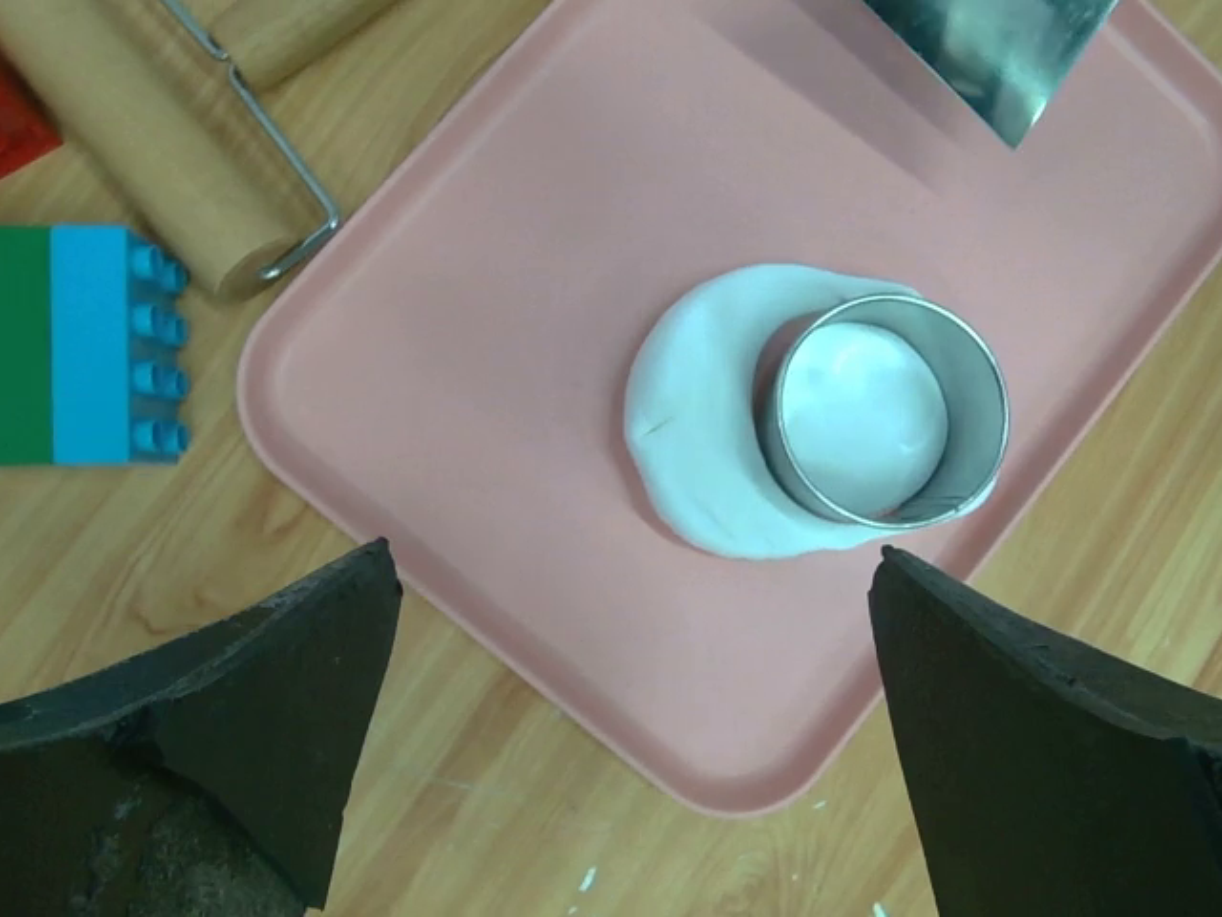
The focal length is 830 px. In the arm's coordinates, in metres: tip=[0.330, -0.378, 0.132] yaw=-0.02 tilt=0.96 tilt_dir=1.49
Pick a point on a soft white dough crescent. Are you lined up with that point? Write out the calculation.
Soft white dough crescent: at (718, 497)
Where the gripper would land if lowered straight down: (600, 545)
Offset right in the picture ≈ 0.034 m
Offset up in the picture ≈ 0.016 m
Picture right, in the arm's axes = (cos(yaw), sin(yaw)) = (cos(-0.02), sin(-0.02)) = (1.000, -0.020)
Picture up, in the arm's axes = (-sin(yaw), cos(yaw)) = (0.020, 1.000)
Move = offset right × picture right + offset up × picture up = 0.034 × (1.000, -0.020) + 0.016 × (0.020, 1.000) = (0.034, 0.015) m
Goal = tip + move = (0.330, -0.378) + (0.034, 0.015) = (0.364, -0.363) m
Length of the move = √(0.034² + 0.015²) = 0.037 m
Lined up (within 0.02 m)? 0.037 ≥ 0.02, so no
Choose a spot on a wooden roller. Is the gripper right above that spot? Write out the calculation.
Wooden roller: at (117, 106)
Where the gripper would land if lowered straight down: (600, 545)
Offset right in the picture ≈ -0.136 m
Offset up in the picture ≈ 0.117 m
Picture right, in the arm's axes = (cos(yaw), sin(yaw)) = (cos(-0.02), sin(-0.02)) = (1.000, -0.020)
Picture up, in the arm's axes = (-sin(yaw), cos(yaw)) = (0.020, 1.000)
Move = offset right × picture right + offset up × picture up = -0.136 × (1.000, -0.020) + 0.117 × (0.020, 1.000) = (-0.134, 0.120) m
Goal = tip + move = (0.330, -0.378) + (-0.134, 0.120) = (0.196, -0.258) m
Length of the move = √((-0.134)² + 0.120²) = 0.180 m
Lined up (within 0.02 m)? 0.180 ≥ 0.02, so no
